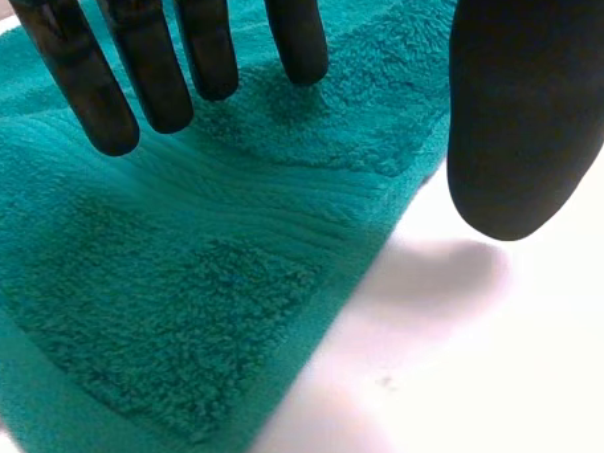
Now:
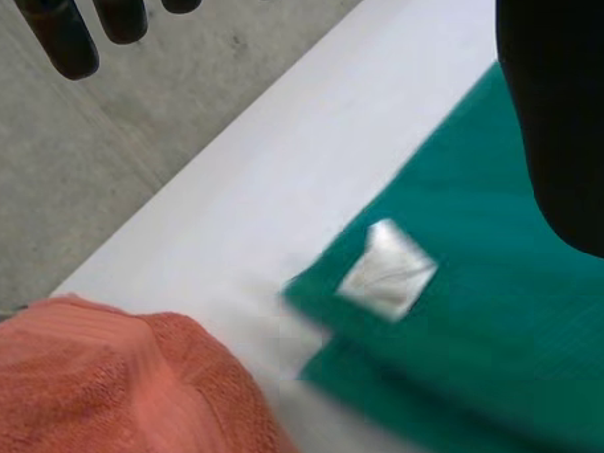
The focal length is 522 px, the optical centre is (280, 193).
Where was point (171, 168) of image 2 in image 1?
out of view
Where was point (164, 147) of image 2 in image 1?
out of view
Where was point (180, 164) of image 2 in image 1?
out of view
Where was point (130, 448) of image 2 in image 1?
out of view
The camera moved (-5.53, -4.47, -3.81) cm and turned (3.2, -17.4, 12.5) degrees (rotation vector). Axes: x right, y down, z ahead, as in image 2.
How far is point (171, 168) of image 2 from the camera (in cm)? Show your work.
Same point in image 1: out of view, so can't triangulate
Estimated depth ≈ 67.1 cm
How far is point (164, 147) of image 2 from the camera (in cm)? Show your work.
Same point in image 1: out of view, so can't triangulate
Estimated depth ≈ 66.5 cm
